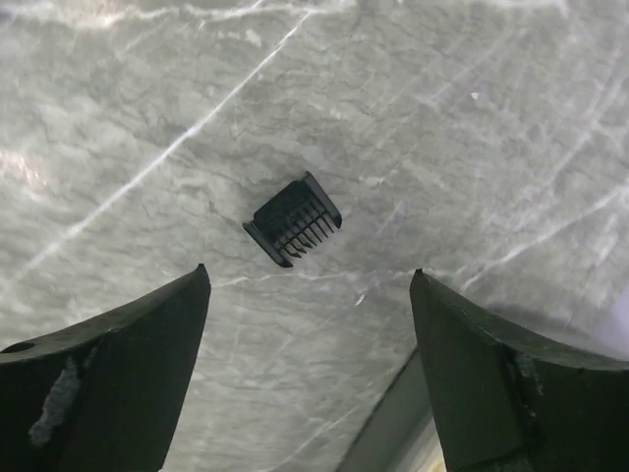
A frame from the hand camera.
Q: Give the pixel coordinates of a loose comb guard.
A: [293, 220]
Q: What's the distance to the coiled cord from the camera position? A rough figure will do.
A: No coiled cord visible
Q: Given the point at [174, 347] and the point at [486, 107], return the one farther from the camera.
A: The point at [486, 107]
